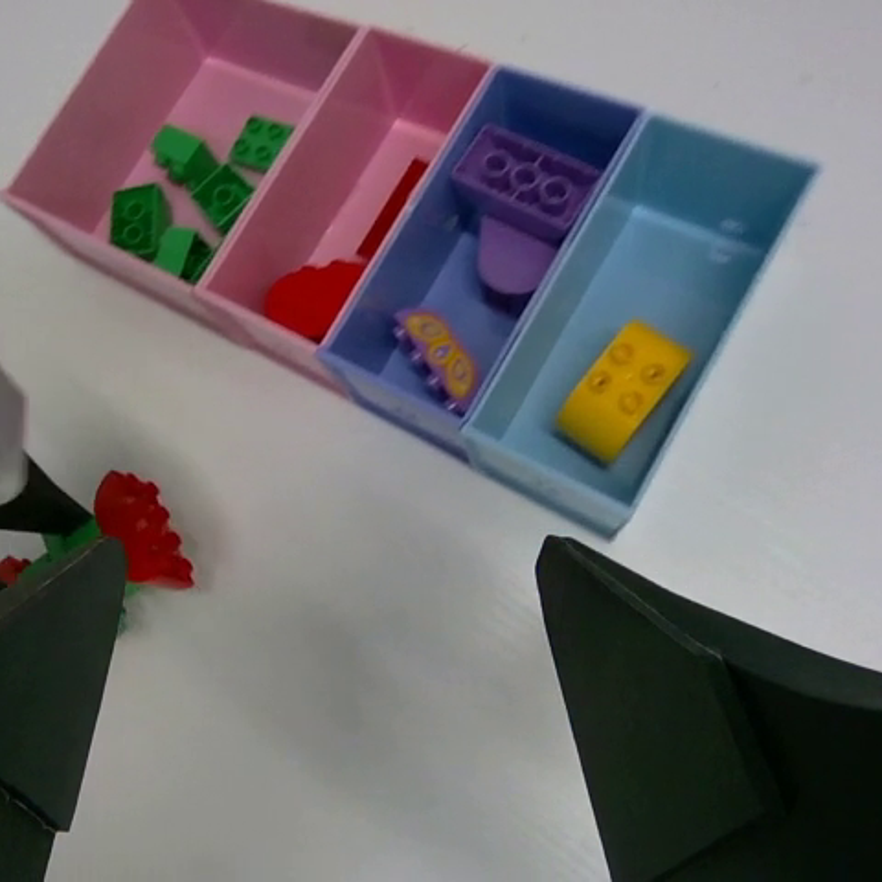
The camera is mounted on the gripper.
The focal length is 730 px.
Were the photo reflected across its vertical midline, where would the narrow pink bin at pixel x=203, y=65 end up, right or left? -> Right
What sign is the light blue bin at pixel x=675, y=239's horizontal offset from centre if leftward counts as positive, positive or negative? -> Negative
